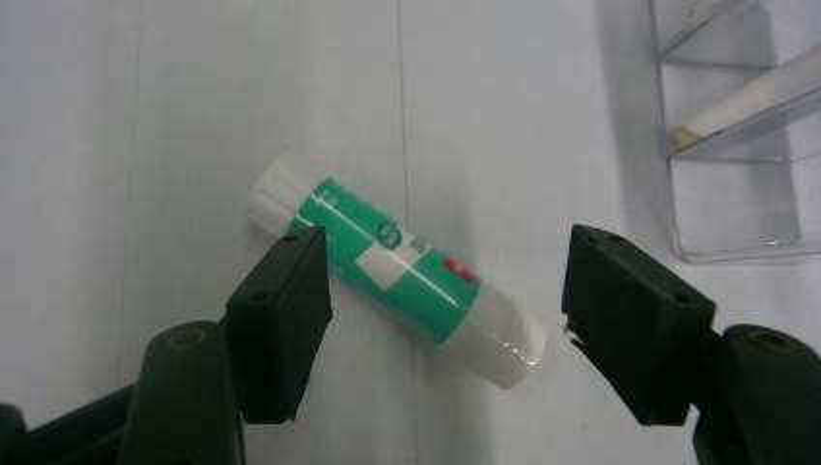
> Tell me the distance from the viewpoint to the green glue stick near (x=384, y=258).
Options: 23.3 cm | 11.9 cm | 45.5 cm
11.9 cm
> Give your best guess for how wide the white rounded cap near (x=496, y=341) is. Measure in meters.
0.025 m
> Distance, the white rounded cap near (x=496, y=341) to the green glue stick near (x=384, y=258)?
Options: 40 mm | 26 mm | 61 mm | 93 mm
40 mm
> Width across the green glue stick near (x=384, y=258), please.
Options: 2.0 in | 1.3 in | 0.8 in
0.8 in
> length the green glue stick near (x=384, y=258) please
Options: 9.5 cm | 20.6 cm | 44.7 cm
9.5 cm
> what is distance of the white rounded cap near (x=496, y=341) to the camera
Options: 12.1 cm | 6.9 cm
12.1 cm
